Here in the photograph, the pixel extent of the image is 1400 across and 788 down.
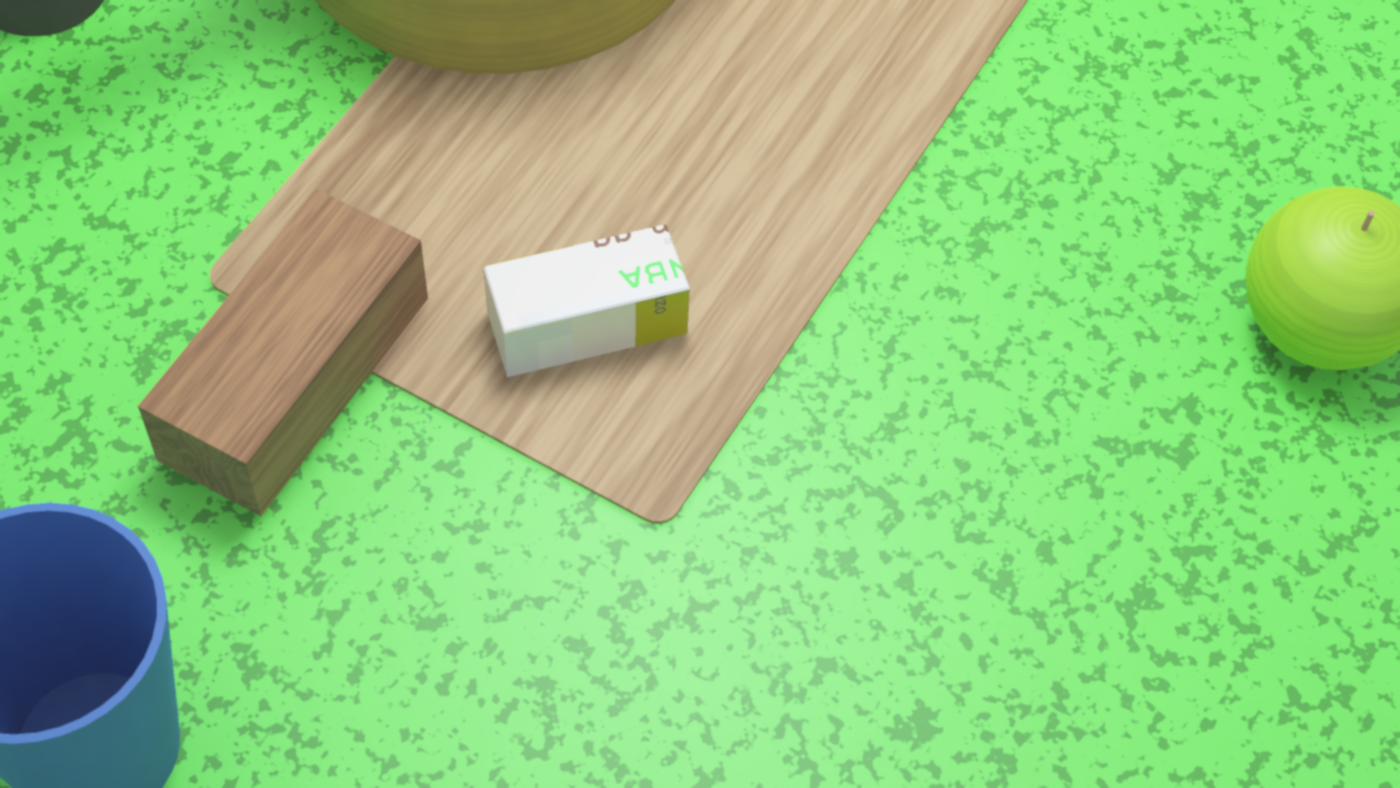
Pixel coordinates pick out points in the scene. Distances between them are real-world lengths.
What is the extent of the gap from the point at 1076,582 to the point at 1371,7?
33.4 centimetres

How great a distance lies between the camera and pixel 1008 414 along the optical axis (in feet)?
2.916

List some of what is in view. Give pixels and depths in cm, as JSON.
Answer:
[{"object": "box", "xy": [587, 300], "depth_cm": 86.8}]

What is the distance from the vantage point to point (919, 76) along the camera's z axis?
0.976m

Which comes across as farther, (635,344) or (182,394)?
(635,344)

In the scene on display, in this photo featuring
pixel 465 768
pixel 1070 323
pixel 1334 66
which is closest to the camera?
pixel 465 768

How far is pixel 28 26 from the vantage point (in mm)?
969

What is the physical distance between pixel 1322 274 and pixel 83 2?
0.536 meters

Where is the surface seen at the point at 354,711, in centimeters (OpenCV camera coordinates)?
(-12.6, 11.6, 81.3)

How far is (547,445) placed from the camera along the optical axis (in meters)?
0.872

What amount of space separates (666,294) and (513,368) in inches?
2.69

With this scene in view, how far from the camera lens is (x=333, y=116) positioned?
37.67 inches

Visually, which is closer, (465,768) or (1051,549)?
(465,768)

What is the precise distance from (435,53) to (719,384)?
0.201m

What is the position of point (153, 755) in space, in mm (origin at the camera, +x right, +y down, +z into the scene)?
(-187, 124, 763)

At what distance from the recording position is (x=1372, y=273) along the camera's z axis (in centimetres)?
85.2

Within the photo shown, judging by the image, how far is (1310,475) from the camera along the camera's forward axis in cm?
87.9

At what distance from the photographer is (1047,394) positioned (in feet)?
2.934
